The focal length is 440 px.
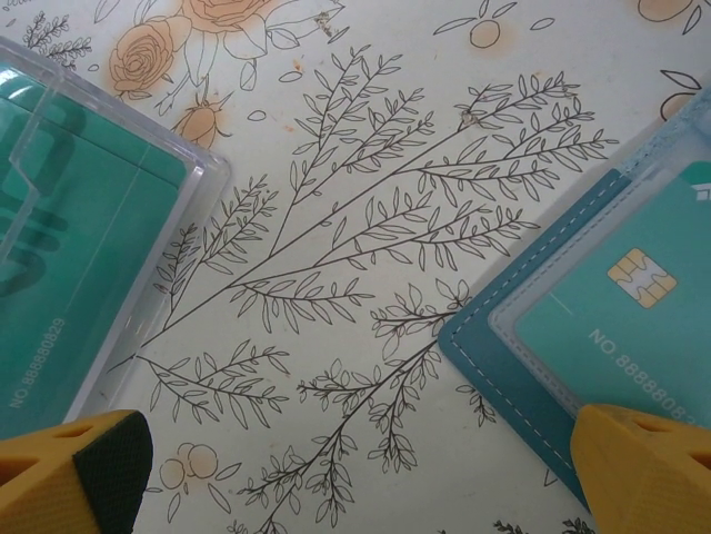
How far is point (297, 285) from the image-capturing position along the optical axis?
0.402 ft

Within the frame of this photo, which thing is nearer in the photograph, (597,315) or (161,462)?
(597,315)

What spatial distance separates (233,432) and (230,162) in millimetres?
79

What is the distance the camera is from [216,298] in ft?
0.421

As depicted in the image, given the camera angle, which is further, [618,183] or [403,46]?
[403,46]

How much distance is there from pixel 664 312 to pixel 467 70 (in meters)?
0.077

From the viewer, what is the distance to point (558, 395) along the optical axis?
0.315 feet

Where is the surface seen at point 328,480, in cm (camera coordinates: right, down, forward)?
(-0.6, 5.5, 11.2)

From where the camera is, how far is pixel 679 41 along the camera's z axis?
4.16 inches

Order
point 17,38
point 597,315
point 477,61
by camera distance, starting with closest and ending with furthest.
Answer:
point 597,315 < point 477,61 < point 17,38

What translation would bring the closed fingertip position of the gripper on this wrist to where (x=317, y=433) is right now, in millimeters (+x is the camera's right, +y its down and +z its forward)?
(-11, 9, 21)

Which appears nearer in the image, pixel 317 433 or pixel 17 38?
pixel 317 433

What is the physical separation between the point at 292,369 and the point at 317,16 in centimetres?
10.7

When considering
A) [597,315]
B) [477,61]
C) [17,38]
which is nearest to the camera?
[597,315]

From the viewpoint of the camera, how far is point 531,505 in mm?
99

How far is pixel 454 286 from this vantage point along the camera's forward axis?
0.111 metres

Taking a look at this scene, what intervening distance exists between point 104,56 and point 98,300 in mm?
94

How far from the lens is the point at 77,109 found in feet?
0.360

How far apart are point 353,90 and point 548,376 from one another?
0.303 ft

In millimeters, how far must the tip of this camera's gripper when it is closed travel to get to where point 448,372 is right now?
28

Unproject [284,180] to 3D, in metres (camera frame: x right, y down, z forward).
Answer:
(-0.019, -0.025, 0.128)

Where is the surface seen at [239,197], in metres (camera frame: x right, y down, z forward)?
(-0.034, -0.021, 0.132)

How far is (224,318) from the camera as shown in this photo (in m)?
0.127

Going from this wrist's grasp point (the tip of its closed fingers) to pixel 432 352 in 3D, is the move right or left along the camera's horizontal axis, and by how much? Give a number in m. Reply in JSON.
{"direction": "right", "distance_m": 0.019}

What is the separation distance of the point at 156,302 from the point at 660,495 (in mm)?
129

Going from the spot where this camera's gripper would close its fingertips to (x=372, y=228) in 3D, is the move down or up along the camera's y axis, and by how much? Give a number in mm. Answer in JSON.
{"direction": "up", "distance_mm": 45}

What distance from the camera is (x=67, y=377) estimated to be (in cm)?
12.3
